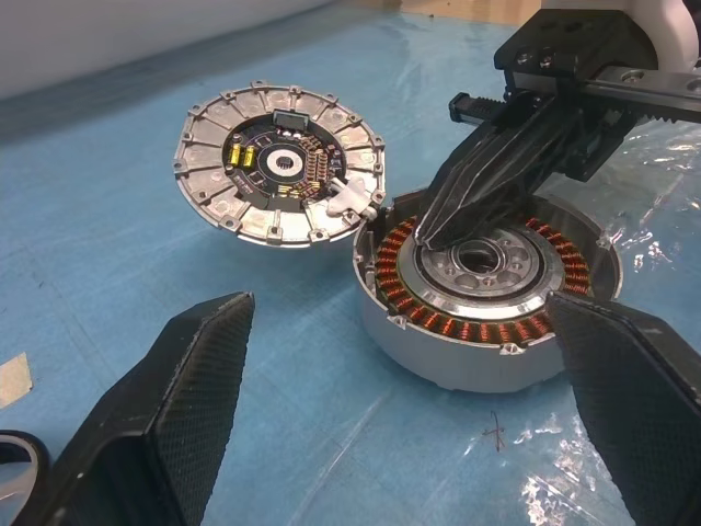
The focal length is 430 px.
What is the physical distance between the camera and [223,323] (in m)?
0.08

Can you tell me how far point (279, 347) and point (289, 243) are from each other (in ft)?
0.14

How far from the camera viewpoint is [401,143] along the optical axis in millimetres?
298

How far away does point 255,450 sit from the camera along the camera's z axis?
0.467ft

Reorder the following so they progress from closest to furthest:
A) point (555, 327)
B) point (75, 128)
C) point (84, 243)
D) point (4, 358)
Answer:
1. point (555, 327)
2. point (4, 358)
3. point (84, 243)
4. point (75, 128)

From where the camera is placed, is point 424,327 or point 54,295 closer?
point 424,327

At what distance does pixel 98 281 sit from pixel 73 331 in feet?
0.11

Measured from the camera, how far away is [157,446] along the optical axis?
2.20 inches

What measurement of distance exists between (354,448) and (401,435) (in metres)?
0.02

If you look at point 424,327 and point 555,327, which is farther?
point 424,327

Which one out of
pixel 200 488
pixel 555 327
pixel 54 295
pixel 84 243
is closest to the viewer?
pixel 200 488

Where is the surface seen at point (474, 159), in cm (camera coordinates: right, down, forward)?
(4.6, -3.9, 15.9)

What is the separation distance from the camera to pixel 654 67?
153 millimetres

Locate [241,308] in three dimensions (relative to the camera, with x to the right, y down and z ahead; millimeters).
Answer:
(-23, 9, 93)

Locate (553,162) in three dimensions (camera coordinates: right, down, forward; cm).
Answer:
(7.5, -3.8, 15.8)

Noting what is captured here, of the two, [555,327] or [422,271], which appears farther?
[422,271]

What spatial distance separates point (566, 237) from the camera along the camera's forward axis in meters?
0.17

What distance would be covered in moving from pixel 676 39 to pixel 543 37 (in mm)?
43

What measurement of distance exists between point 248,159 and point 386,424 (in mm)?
121

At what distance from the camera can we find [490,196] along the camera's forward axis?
0.496 feet

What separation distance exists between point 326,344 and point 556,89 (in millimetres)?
128

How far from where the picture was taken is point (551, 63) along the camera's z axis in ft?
0.48

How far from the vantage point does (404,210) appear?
0.608 feet
